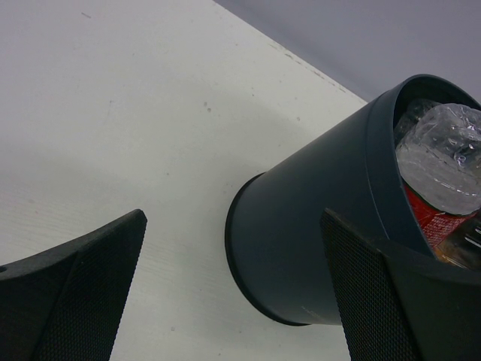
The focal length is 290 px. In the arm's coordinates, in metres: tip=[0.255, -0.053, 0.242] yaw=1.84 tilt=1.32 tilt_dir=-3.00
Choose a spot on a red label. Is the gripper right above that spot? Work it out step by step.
Red label: at (437, 223)
Where the gripper would land: (146, 282)
Error right in the image ≈ 0.139 m
Error up in the image ≈ 0.016 m
Image right, in the arm's axes = (cos(yaw), sin(yaw)) = (cos(1.84), sin(1.84)) = (-0.266, 0.964)
Image up, in the arm's axes = (-sin(yaw), cos(yaw)) = (-0.964, -0.266)
Move = error right * image right + error up * image up = 0.139 * (-0.266, 0.964) + 0.016 * (-0.964, -0.266) = (-0.052, 0.130) m
New position = tip + move = (0.255, -0.053) + (-0.052, 0.130) = (0.203, 0.077) m
Length of the move = sqrt((-0.052)^2 + 0.130^2) = 0.140 m
Lined up (within 0.02 m)? 0.140 >= 0.02, so no
